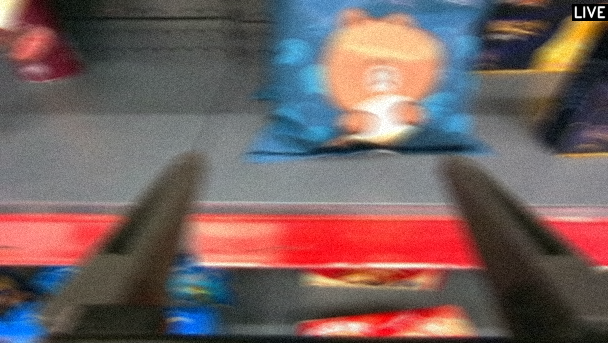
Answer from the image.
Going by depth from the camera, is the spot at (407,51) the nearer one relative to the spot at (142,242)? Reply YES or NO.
NO

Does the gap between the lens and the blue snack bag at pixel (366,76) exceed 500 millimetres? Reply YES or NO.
NO

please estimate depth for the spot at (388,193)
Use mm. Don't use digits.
two hundred forty-five millimetres

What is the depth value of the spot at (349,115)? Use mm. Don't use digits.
two hundred seventy-two millimetres

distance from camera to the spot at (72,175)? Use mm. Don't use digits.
two hundred sixty-two millimetres

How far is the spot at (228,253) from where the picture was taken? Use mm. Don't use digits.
two hundred forty-two millimetres

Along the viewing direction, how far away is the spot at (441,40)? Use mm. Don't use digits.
two hundred forty millimetres

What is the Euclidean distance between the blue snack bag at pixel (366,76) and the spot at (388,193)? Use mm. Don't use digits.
one hundred one millimetres

